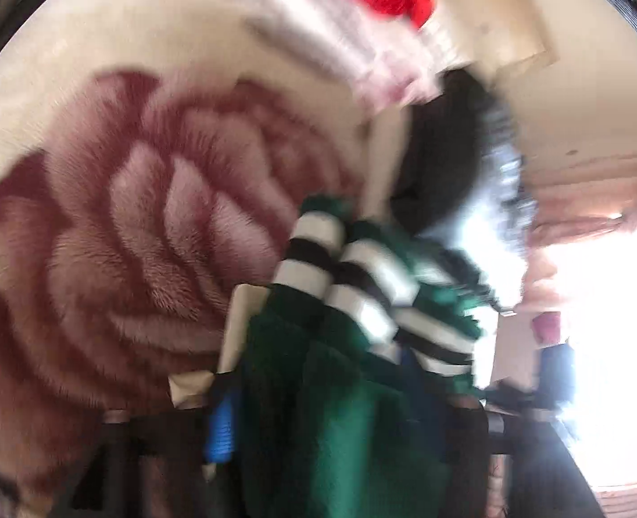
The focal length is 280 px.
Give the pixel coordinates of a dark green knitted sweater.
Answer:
[333, 419]

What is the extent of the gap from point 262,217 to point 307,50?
227mm

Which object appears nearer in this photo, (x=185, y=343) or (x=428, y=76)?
(x=185, y=343)

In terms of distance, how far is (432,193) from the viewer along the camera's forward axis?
21.8 centimetres

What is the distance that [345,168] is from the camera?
0.934ft

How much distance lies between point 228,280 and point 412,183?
0.18 meters

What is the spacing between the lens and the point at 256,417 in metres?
0.07

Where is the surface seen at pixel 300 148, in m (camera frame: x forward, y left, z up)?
(0.242, 0.017, 0.103)

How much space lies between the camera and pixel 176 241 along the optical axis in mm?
159

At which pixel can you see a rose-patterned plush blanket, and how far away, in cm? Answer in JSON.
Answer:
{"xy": [145, 217], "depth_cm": 14.6}

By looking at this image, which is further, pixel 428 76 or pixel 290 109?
pixel 428 76

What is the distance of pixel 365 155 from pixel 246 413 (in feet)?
1.00

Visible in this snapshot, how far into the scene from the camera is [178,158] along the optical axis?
0.533ft

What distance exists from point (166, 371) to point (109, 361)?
3.9 cm

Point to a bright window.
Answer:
[615, 329]

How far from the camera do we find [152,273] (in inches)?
5.81

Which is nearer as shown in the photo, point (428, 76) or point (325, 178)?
point (325, 178)

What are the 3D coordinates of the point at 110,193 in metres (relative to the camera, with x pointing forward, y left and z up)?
(0.130, 0.128, 0.042)

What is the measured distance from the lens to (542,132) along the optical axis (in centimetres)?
107.7

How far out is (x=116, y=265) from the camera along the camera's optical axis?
132 mm
